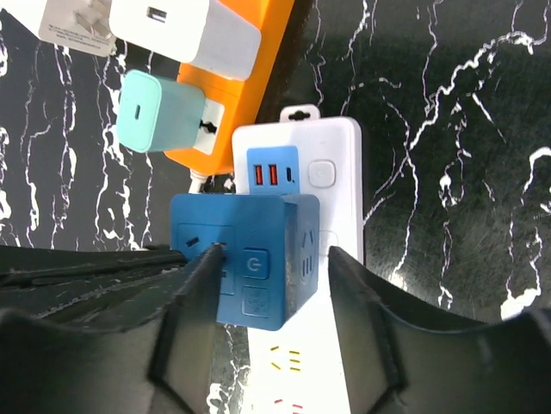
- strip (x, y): 337,155
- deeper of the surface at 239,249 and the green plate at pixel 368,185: No green plate visible
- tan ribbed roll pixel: No tan ribbed roll in view
